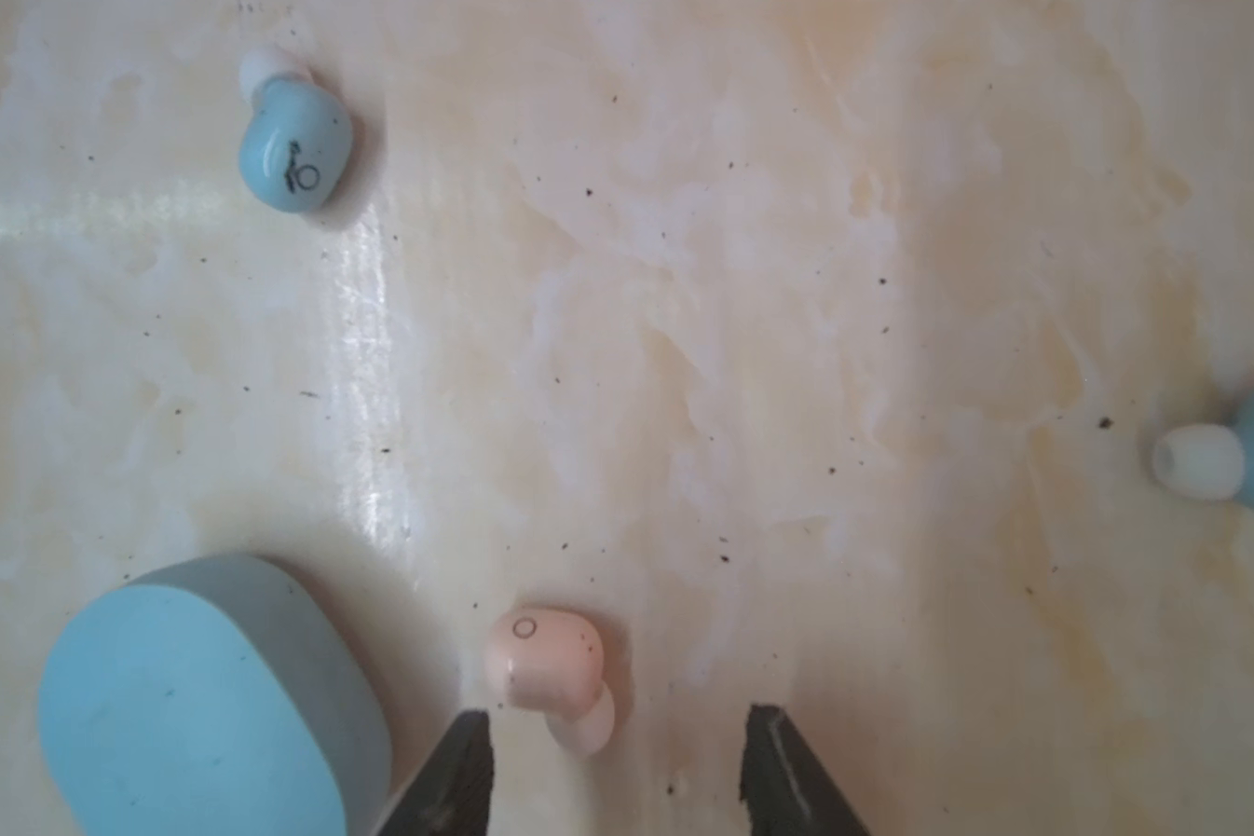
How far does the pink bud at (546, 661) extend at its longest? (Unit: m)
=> 0.027 metres
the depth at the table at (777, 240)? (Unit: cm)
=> 11.6 centimetres
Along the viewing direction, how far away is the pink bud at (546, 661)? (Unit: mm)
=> 112 millimetres
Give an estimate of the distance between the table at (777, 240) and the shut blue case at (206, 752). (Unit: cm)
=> 12.3 centimetres
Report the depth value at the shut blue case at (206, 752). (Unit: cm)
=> 9.6 centimetres
